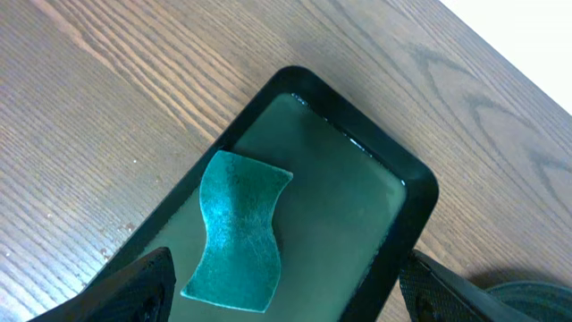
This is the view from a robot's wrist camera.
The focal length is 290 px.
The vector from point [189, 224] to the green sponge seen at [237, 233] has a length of 5 centimetres.
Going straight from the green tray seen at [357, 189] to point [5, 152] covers 30 centimetres.
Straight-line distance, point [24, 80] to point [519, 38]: 52 centimetres.
